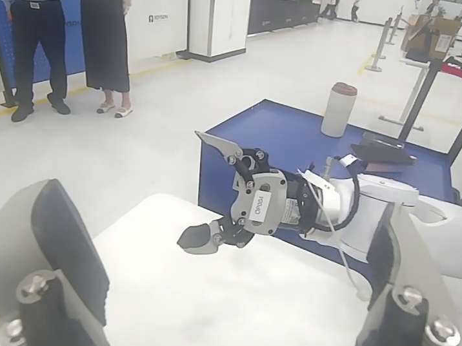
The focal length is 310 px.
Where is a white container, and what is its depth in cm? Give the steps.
Position in the image: (342, 97)
Endpoints: (329, 136), (347, 84)
Size in the image = √((347 - 329)² + (136 - 84)²) = 55 px
Real size ≈ 16.0 cm
Depth = focal length · real size / size in the image = 310 · 16.0 / 55 = 90.2 cm
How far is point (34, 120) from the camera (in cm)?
267.1
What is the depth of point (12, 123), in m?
2.59
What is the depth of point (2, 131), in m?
2.46
